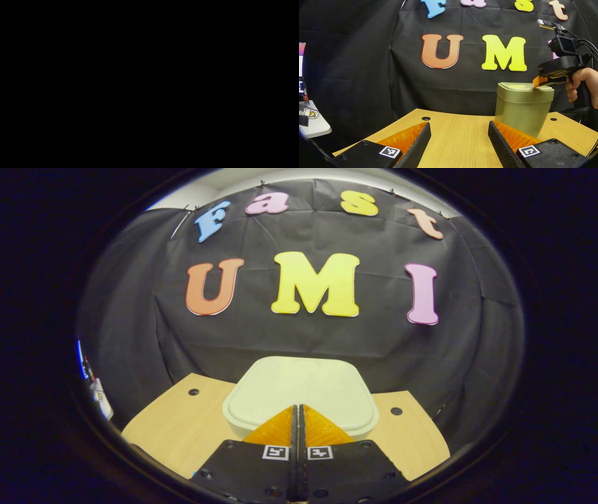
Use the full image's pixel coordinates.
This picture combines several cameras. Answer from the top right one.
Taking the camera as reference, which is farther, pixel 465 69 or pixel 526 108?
pixel 465 69

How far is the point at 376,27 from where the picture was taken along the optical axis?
66.9 centimetres

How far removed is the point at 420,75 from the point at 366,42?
486 millimetres

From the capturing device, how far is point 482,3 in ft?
2.430

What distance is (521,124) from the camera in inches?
12.53

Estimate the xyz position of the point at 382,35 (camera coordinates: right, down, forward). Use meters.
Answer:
(-0.525, -0.409, 0.739)

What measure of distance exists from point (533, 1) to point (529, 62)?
2.299ft

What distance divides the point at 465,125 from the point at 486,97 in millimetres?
289

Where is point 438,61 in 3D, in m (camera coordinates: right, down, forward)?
(-0.074, -0.172, 0.794)

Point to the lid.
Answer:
(522, 87)

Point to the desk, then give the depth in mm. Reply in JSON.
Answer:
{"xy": [455, 138], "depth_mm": 455}

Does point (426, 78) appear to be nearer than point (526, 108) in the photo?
No

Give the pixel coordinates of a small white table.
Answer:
(315, 127)

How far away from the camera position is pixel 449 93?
0.797 meters

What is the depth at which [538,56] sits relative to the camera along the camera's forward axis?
0.700m

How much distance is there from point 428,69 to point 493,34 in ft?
1.810

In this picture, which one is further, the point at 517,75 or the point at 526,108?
the point at 517,75

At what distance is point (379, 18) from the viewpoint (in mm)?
665

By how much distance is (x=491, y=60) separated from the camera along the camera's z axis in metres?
0.767

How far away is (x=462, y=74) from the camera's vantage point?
0.774 metres
